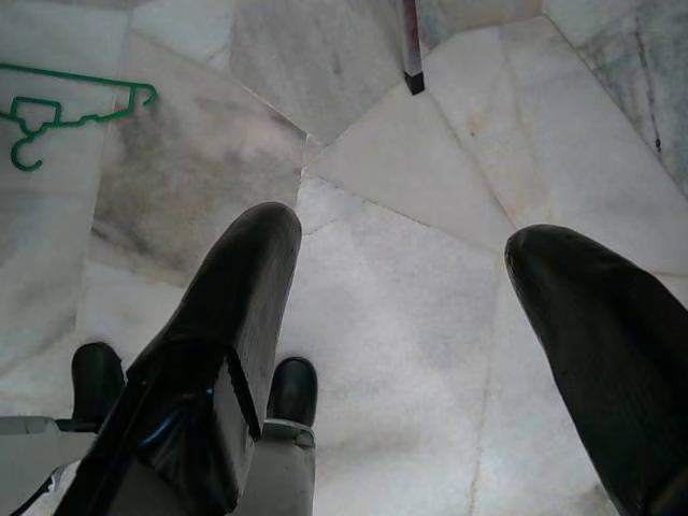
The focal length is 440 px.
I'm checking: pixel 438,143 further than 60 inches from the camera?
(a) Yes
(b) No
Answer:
(b) No
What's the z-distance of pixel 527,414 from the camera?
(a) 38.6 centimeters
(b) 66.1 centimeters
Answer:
(b) 66.1 centimeters
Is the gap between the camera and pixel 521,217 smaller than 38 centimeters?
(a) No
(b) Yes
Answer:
(a) No
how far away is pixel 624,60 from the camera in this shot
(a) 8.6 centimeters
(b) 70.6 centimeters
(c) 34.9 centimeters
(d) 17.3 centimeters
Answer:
(b) 70.6 centimeters
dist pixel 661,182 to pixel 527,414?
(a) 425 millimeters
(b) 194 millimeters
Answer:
(a) 425 millimeters
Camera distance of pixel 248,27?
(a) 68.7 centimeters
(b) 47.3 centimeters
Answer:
(a) 68.7 centimeters
